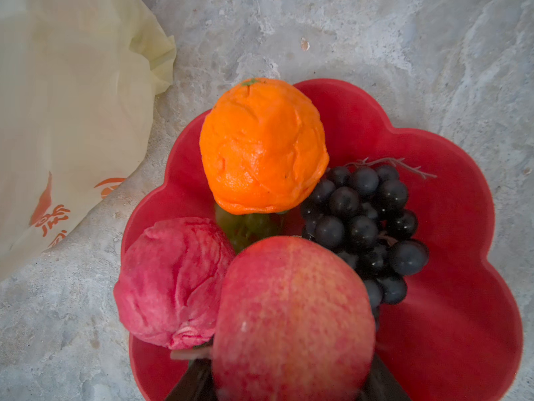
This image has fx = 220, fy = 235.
Query: The red apple-like fruit @ 293,344 stays where it is. Does the red plate @ 449,337 need to be moved left or right to reach it?
Result: Left.
Query: Relative to the pink wrinkly fruit @ 167,291, which way is the red plate @ 449,337 in the photo: right or left?
Result: Right.
Query: Which way must the red plate @ 449,337 move to reach the orange @ 262,144, left or right?
Result: Left.
Query: Tell me whether the red apple-like fruit @ 293,344 has to head closer to the camera or farther from the camera to reach the pink wrinkly fruit @ 167,291.
Result: Farther.
